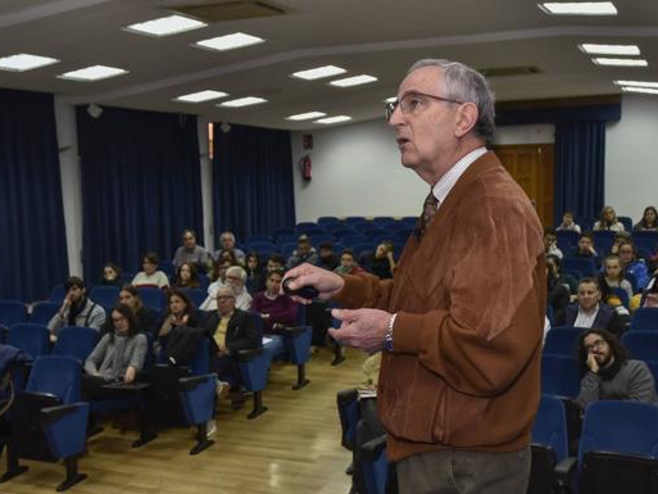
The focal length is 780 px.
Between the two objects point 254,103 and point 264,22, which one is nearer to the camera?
point 264,22

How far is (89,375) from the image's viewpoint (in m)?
5.66

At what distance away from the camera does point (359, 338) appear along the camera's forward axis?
127cm

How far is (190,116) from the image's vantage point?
13331 millimetres

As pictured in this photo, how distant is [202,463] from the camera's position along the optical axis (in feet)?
17.4

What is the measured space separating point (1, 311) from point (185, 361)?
2796 millimetres

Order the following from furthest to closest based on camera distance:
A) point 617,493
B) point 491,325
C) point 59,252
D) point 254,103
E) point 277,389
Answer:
point 254,103 > point 59,252 > point 277,389 > point 617,493 > point 491,325

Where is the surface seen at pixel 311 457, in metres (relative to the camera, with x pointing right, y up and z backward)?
(-0.12, -1.44, -5.34)

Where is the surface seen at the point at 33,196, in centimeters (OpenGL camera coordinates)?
(-377, 64, -990)

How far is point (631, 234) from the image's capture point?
36.8 feet

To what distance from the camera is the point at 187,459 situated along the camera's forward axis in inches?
212

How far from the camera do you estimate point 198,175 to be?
538 inches

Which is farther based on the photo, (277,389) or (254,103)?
(254,103)

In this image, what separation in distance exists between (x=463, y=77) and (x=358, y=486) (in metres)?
3.04

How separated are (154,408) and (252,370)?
83 cm

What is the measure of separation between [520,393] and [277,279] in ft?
19.5

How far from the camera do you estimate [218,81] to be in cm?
1007

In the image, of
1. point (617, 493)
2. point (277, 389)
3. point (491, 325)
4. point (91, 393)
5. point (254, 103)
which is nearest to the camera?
point (491, 325)

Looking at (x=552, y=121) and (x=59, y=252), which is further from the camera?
(x=552, y=121)

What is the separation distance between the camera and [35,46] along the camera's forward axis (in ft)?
22.9

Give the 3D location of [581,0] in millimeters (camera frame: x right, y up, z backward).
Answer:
(2049, 1999, -6432)

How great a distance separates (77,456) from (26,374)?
959 mm

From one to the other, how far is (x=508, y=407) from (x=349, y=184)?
16.4 m
